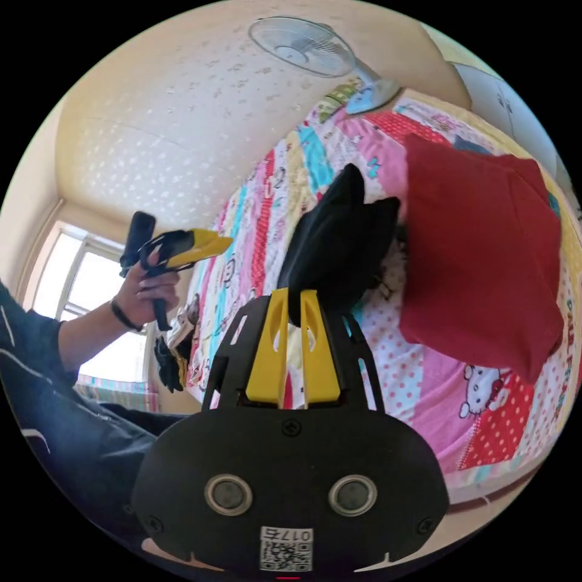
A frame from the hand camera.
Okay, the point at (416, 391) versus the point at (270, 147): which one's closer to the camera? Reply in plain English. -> The point at (416, 391), it seems.
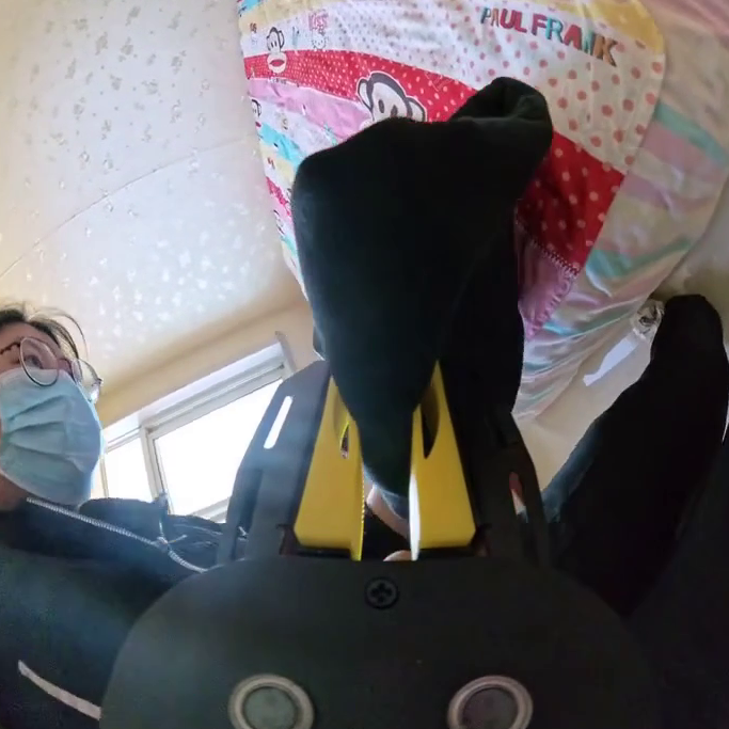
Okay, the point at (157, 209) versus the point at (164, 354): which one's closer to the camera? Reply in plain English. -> The point at (157, 209), it seems.
